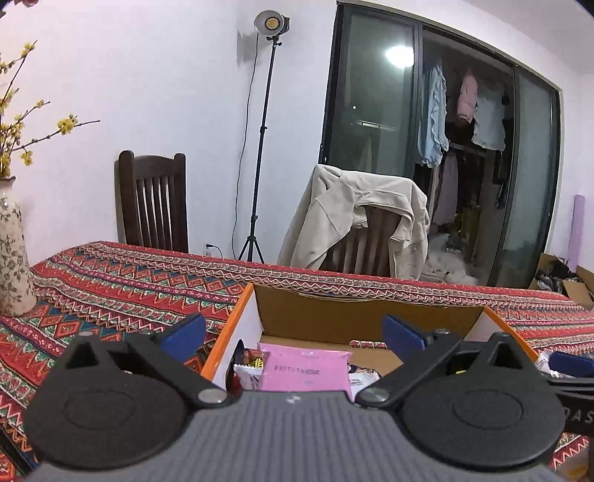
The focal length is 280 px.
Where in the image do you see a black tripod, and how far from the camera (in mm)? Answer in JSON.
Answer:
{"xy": [262, 126], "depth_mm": 1557}

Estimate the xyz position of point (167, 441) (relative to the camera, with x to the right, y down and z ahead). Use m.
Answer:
(-0.025, 0.038, 0.040)

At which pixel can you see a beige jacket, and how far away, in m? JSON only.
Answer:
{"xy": [356, 219], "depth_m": 1.080}

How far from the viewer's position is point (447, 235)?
11.142ft

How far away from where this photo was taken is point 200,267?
0.521 meters

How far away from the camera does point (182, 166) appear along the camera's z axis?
97.3 cm

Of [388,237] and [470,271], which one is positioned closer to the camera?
[388,237]

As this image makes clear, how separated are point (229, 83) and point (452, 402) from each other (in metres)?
1.651

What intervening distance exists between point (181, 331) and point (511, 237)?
2.769 meters

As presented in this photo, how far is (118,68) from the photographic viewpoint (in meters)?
0.507

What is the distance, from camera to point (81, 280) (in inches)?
14.94

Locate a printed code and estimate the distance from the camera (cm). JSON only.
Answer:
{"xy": [306, 366], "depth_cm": 17.9}

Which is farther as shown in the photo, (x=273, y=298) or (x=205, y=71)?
(x=205, y=71)

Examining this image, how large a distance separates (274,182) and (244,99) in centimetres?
56.7

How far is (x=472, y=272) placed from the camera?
275.2cm

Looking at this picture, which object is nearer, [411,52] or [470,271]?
[411,52]

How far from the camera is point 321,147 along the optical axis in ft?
5.753

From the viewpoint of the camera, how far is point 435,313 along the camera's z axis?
0.319m

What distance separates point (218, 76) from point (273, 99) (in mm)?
468

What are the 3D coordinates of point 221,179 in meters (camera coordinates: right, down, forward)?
(-0.396, -0.370, 1.449)
